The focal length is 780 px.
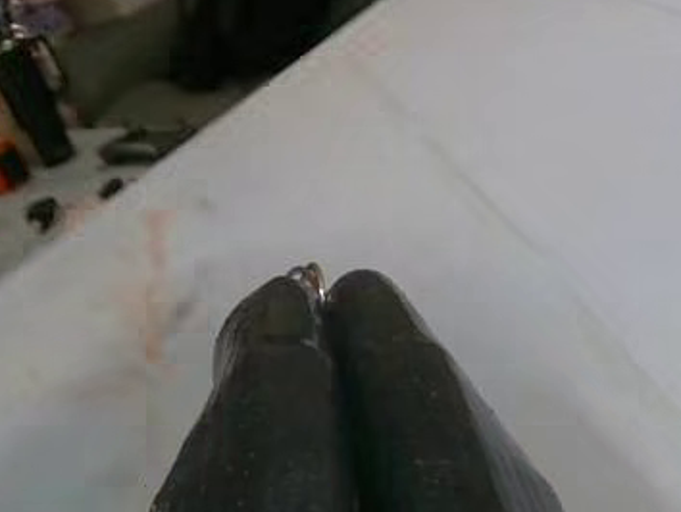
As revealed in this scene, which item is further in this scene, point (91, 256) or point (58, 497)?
point (91, 256)

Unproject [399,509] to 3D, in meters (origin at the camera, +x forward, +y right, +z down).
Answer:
(0.061, 0.004, 0.020)

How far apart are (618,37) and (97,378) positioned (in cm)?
25.9

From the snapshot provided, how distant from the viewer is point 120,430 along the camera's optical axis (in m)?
0.20

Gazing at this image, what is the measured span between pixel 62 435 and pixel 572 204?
0.16 metres

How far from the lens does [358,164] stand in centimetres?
30.5

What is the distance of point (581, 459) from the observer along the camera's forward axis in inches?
6.07

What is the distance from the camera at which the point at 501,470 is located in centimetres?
6.4

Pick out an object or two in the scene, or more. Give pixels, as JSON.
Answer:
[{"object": "keys", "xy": [308, 276]}]

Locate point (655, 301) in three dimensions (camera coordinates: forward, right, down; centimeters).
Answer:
(18.9, 7.3, 1.1)

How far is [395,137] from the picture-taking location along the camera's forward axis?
0.32 meters

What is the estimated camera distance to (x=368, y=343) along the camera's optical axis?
0.08 metres

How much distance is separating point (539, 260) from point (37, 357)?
6.25 inches

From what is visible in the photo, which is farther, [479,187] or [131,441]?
[479,187]

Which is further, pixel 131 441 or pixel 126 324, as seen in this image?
pixel 126 324

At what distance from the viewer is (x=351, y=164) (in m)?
0.31

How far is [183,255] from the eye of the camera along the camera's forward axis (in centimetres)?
28.0

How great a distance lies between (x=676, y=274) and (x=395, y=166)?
12.4cm
